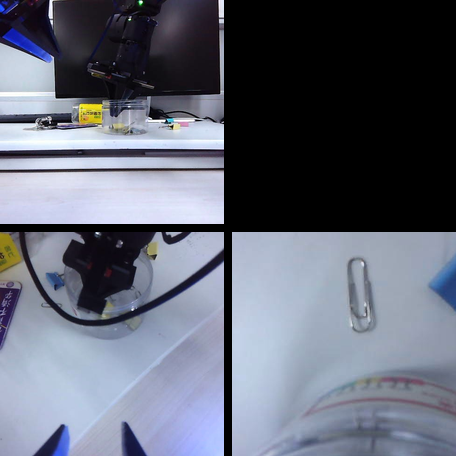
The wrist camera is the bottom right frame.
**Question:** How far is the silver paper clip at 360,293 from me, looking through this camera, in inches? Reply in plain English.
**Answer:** The silver paper clip at 360,293 is at a depth of 5.0 inches.

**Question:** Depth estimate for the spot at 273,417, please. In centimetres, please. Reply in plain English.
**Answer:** The depth of the spot at 273,417 is 14.2 centimetres.

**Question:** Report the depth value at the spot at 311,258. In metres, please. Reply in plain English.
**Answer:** The spot at 311,258 lies at roughly 0.130 metres from the camera.

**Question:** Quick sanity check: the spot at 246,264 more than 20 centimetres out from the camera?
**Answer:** No

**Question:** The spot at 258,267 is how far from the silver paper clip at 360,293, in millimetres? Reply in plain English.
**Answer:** The segment joining the silver paper clip at 360,293 and the spot at 258,267 has a length of 42 millimetres.

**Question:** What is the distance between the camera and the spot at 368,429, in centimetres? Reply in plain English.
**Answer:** Relative to the camera, the spot at 368,429 sits at a depth of 12.4 centimetres.

